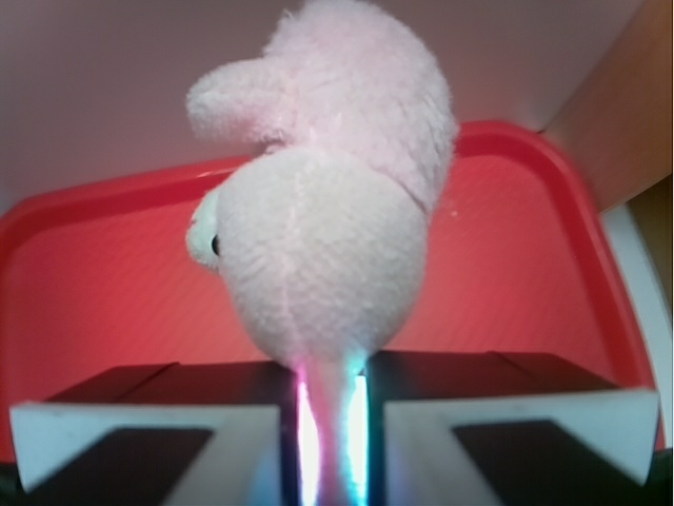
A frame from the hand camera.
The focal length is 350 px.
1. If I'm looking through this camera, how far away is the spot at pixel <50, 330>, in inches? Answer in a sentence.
The camera sees the spot at pixel <50, 330> at a depth of 8.9 inches.
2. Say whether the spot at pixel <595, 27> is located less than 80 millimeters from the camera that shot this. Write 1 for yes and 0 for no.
0
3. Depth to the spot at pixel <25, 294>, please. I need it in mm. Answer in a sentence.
Relative to the camera, the spot at pixel <25, 294> sits at a depth of 234 millimeters.
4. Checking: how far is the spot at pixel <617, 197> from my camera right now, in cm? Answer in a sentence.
In camera coordinates, the spot at pixel <617, 197> has a depth of 20.5 centimeters.
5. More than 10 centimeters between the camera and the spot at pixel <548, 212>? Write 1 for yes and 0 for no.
1
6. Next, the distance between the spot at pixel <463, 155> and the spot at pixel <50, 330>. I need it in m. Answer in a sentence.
Measured point to point, the spot at pixel <463, 155> and the spot at pixel <50, 330> are 0.314 meters apart.
